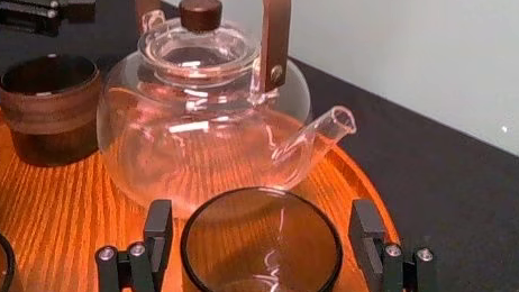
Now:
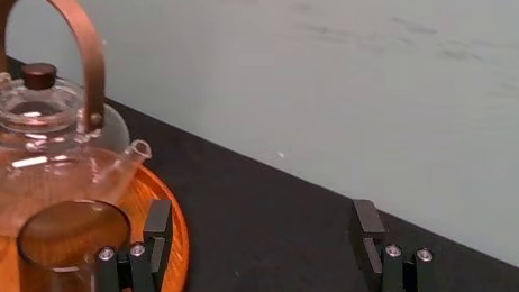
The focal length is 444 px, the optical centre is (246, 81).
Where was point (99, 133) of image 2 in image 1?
[276, 92]
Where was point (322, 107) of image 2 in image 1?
out of view
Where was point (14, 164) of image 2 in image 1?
[170, 129]
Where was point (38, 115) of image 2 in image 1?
[199, 65]
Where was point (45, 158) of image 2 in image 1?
[207, 123]
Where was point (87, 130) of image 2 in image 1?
[264, 88]
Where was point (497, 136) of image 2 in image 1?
out of view
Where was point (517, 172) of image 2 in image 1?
out of view
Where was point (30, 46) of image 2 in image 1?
out of view
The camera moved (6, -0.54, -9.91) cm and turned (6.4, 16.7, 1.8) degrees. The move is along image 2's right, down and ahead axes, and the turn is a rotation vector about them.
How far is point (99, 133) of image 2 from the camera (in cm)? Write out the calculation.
In image 1: (276, 92)
Lens distortion: small
With the camera's turn undone = (276, 92) rotated by (-6.4, -16.7, -1.8) degrees = (146, 144)
Parallax in x = 146 − 99 = 47 px
Pixels from centre = 146 − 246 = -100 px
Depth = (focal length × move right − pixels from centre × move ahead) ÷ parallax = (444 × 6 − (-100) × (-9.91)) ÷ 47 = (2664 − 991) ÷ 47 = 1673 ÷ 47 = 35.6 cm
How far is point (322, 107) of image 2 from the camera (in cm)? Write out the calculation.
In image 1: out of view, so can't triangulate
Depth by eye ≈ 45.8 cm
